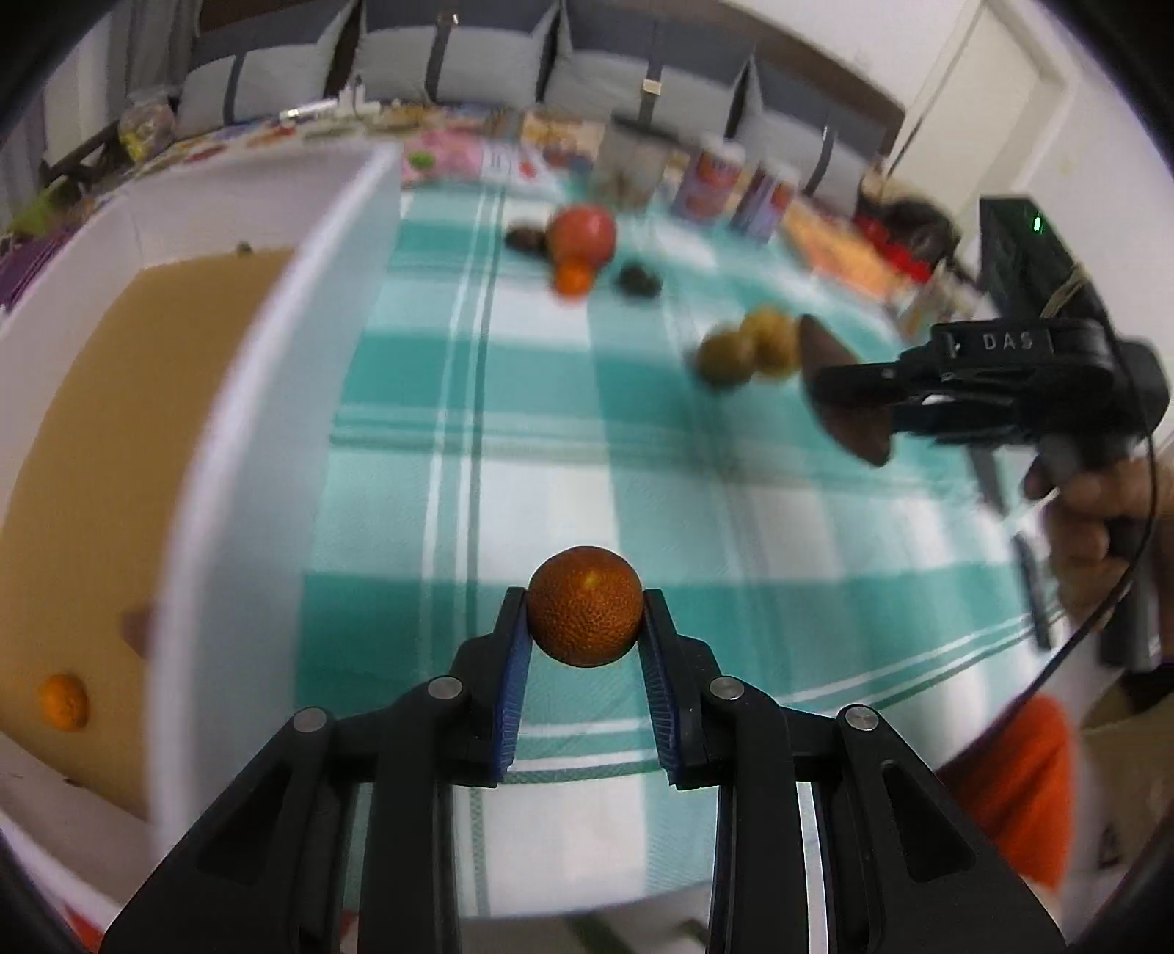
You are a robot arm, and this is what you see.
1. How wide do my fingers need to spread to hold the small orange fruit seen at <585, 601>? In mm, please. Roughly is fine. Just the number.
28
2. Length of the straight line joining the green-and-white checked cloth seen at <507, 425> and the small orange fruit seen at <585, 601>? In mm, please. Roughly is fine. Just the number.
187
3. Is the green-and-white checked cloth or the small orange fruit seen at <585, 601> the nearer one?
small orange fruit
